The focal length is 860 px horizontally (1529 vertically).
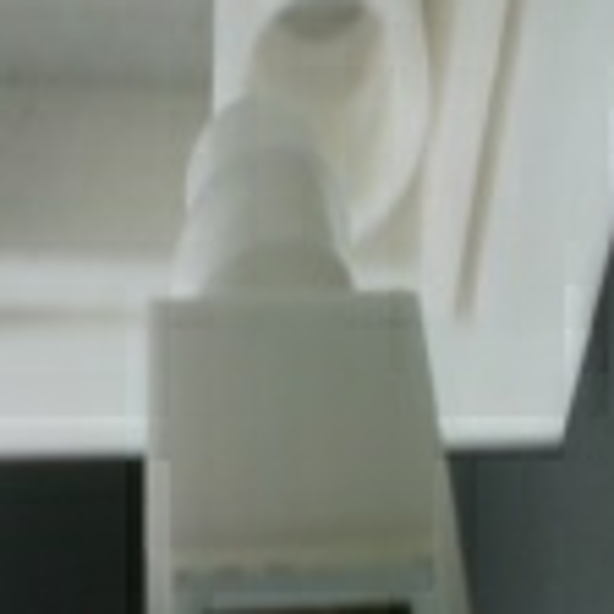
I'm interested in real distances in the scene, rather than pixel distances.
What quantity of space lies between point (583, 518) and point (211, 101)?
0.126 metres

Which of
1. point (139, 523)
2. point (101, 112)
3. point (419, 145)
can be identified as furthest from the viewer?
point (139, 523)

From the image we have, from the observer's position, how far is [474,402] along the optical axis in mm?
162

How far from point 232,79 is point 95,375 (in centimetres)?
4.3

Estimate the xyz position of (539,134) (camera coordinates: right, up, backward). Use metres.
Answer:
(0.036, 0.015, -0.136)

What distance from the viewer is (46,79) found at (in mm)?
162

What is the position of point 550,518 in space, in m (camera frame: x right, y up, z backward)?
(0.065, -0.032, -0.232)

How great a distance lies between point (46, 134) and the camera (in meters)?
0.158

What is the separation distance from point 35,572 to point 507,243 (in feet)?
0.483

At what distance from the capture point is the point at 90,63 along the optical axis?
0.161 metres

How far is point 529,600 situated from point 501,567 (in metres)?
0.014

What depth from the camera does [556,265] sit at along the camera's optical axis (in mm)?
148

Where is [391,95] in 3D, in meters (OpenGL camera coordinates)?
(0.014, 0.019, -0.140)

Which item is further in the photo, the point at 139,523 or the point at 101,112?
the point at 139,523

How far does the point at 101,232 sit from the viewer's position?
149mm

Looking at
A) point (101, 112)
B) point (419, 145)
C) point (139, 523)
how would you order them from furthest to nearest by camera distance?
point (139, 523) > point (101, 112) > point (419, 145)

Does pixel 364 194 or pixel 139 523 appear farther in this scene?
pixel 139 523

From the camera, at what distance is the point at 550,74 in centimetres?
13.1

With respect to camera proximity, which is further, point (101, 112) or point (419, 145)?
point (101, 112)

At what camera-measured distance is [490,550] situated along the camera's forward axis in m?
0.237

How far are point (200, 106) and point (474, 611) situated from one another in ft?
0.431

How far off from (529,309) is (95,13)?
8.3 centimetres

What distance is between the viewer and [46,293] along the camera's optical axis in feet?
0.485
